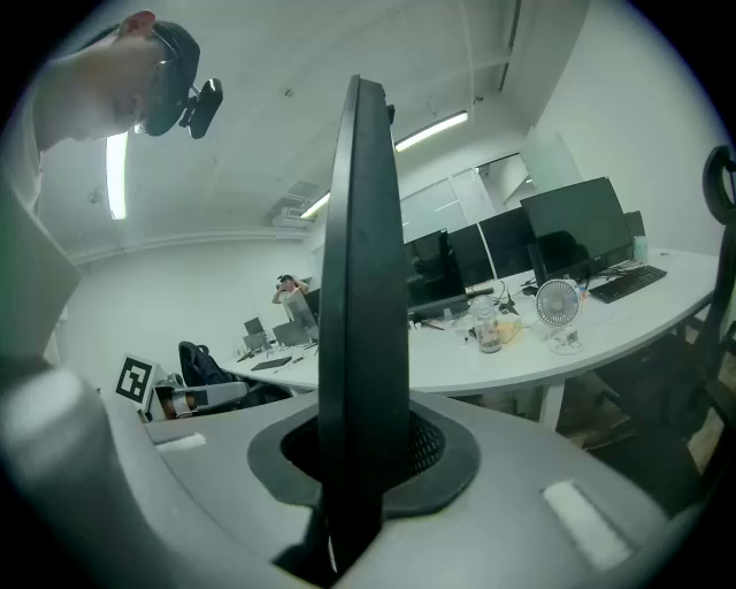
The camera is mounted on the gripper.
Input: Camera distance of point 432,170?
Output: approximately 281.7 centimetres
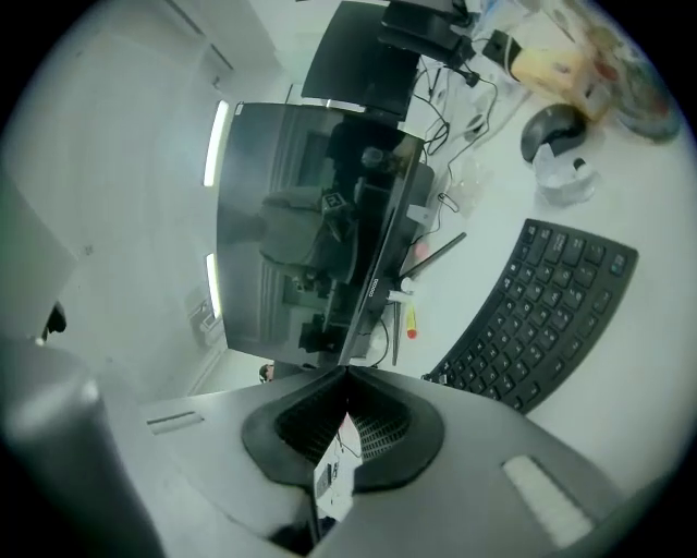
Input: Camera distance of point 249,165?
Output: approximately 24.3 centimetres
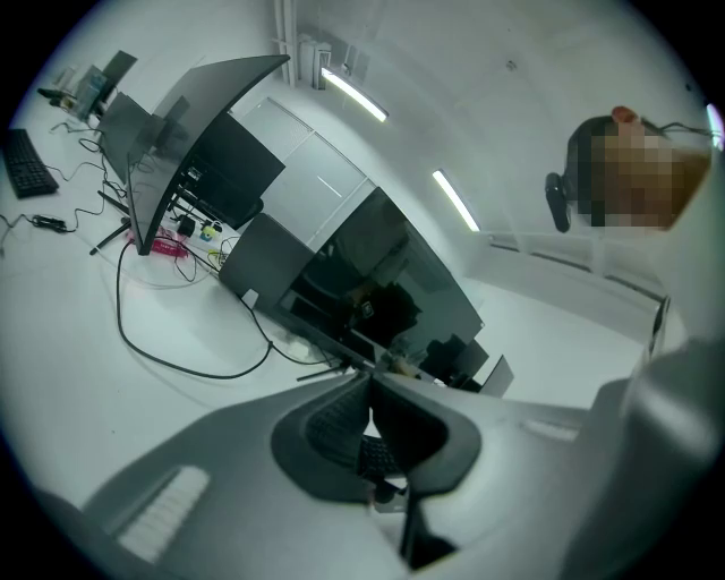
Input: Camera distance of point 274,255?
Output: approximately 44.4 centimetres
